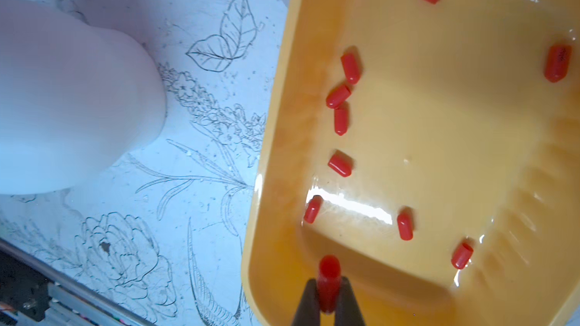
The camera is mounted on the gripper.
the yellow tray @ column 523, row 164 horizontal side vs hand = Right.
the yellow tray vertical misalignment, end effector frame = 0.3 centimeters up.
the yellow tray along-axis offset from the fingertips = 8.3 centimeters.
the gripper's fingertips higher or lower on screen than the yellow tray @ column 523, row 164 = Lower.
